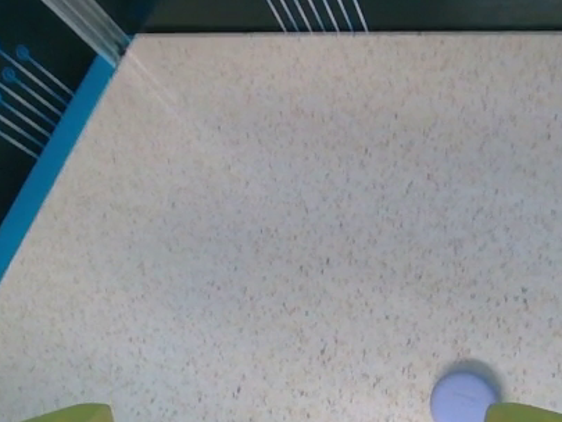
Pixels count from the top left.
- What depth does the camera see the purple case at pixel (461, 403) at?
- approx. 15.0 inches
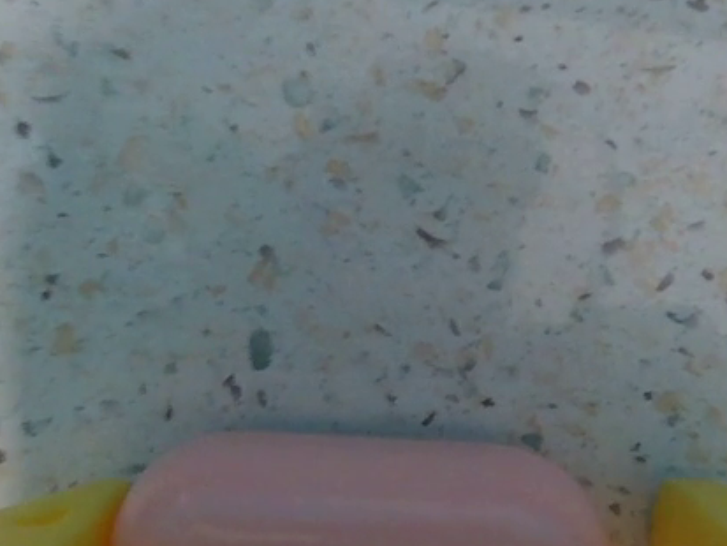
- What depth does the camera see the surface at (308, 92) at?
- approx. 3.3 inches
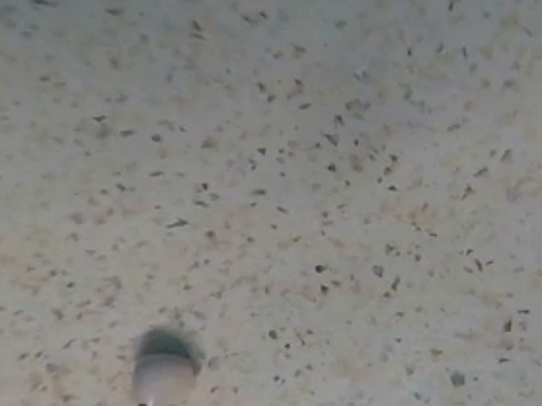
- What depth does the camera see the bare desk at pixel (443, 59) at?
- approx. 7.4 inches
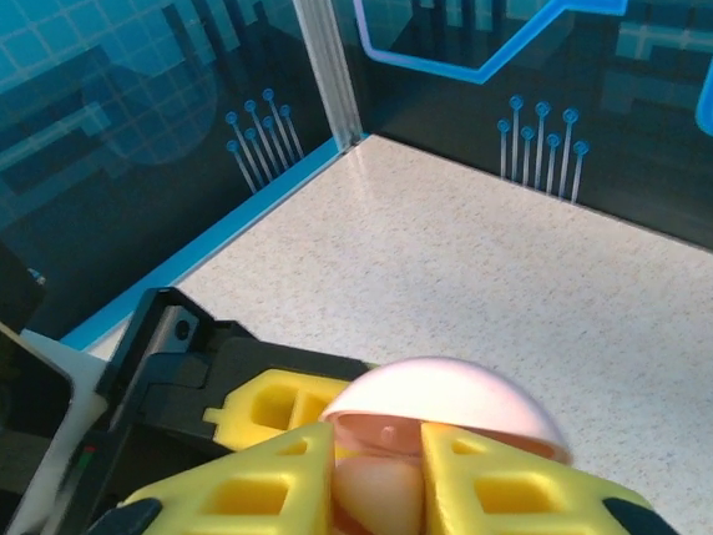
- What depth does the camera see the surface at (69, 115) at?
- approx. 23.6 inches
